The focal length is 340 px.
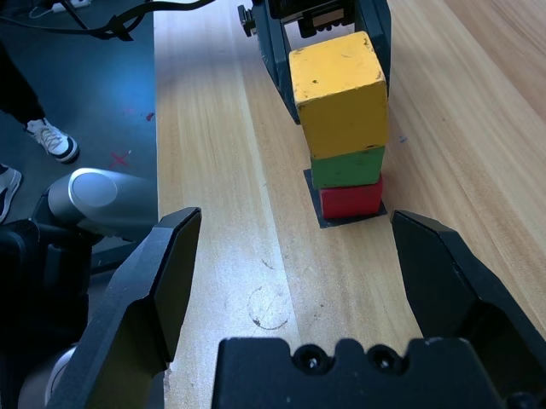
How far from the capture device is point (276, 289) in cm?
22.2

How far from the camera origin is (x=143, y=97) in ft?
4.96

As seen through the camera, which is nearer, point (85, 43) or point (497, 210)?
point (497, 210)

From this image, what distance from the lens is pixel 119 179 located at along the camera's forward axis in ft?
1.55

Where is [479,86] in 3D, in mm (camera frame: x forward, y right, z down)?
(278, 177, -98)

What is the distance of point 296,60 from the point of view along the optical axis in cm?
17.0

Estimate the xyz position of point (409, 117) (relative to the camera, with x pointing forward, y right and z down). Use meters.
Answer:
(0.275, 0.117, -0.071)

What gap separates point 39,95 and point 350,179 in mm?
1998

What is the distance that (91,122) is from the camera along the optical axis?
4.907ft

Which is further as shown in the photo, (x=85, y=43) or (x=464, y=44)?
(x=85, y=43)

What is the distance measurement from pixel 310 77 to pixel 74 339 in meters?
0.39

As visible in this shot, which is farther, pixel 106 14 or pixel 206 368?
pixel 106 14

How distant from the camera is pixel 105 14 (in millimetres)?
1964

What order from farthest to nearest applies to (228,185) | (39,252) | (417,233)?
(39,252), (228,185), (417,233)

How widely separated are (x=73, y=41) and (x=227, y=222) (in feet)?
7.20

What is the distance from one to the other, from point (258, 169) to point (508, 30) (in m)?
0.26

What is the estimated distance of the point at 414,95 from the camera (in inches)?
11.27

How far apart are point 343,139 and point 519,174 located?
15.4cm

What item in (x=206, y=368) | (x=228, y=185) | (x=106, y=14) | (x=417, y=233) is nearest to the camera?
(x=417, y=233)

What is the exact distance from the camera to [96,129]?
146.1 centimetres

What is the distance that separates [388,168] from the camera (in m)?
0.25

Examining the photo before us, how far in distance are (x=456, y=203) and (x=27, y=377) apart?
425 mm

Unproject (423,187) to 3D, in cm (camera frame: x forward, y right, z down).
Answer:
(24.0, 11.2, -1.1)
